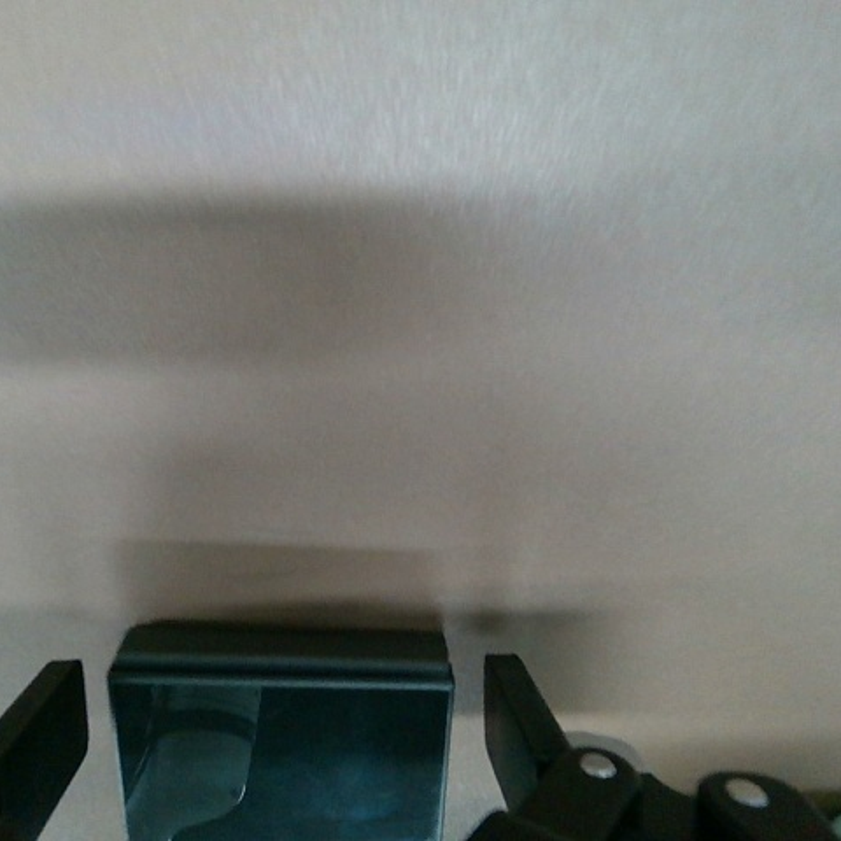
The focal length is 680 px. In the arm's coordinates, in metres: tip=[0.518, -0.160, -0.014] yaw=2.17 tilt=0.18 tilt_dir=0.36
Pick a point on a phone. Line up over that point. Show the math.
Phone: at (281, 727)
Where the gripper would land: (285, 670)
Error right in the image ≈ 0.002 m
Error up in the image ≈ 0.006 m, ignoring height (the point only appears below the landing spot because of the viewpoint)
Image right, in the arm's axes = (cos(yaw), sin(yaw)) = (cos(2.17), sin(2.17)) = (-0.564, 0.826)
Image up, in the arm's axes = (-sin(yaw), cos(yaw)) = (-0.826, -0.564)
Move = error right * image right + error up * image up = 0.002 * (-0.564, 0.826) + 0.006 * (-0.826, -0.564) = (-0.006, -0.002) m
Goal = tip + move = (0.518, -0.160) + (-0.006, -0.002) = (0.512, -0.162) m
Distance to move = sqrt((-0.006)^2 + (-0.002)^2) = 0.006 m
Lined up before the move (within 0.02 m)? 0.006 < 0.02, so yes
